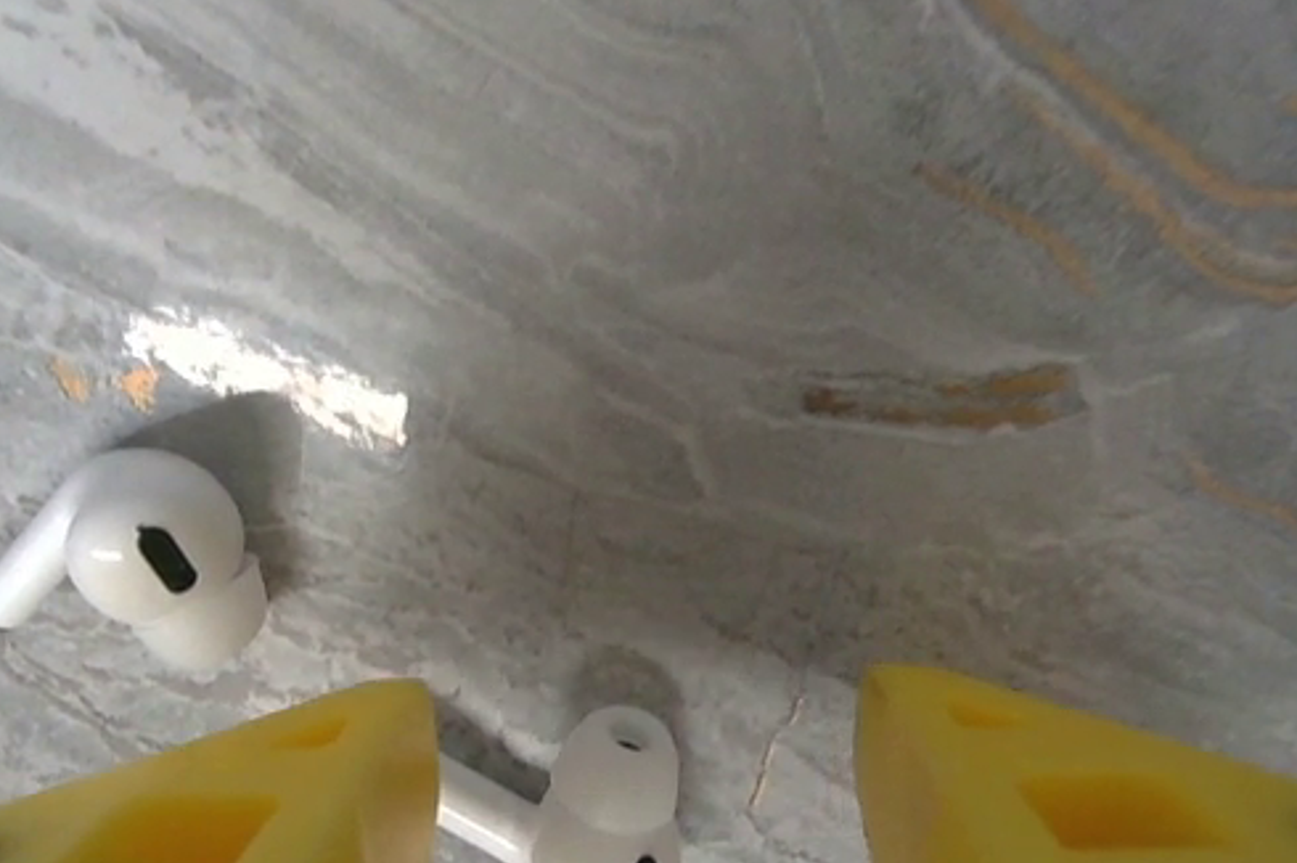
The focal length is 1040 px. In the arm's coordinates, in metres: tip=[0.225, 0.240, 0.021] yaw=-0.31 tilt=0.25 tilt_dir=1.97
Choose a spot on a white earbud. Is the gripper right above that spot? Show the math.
White earbud: at (604, 845)
Where the gripper would land: (660, 659)
Offset right in the picture ≈ -0.005 m
Offset up in the picture ≈ -0.017 m
Picture right, in the arm's axes = (cos(yaw), sin(yaw)) = (cos(-0.31), sin(-0.31)) = (0.952, -0.305)
Picture up, in the arm's axes = (-sin(yaw), cos(yaw)) = (0.305, 0.952)
Move = offset right * picture right + offset up * picture up = -0.005 * (0.952, -0.305) + (-0.017) * (0.305, 0.952) = (-0.010, -0.015) m
New position = tip + move = (0.225, 0.240) + (-0.010, -0.015) = (0.215, 0.225) m
Distance to move = sqrt((-0.010)^2 + (-0.015)^2) = 0.018 m
Lined up (within 0.02 m)? 0.018 < 0.02, so yes
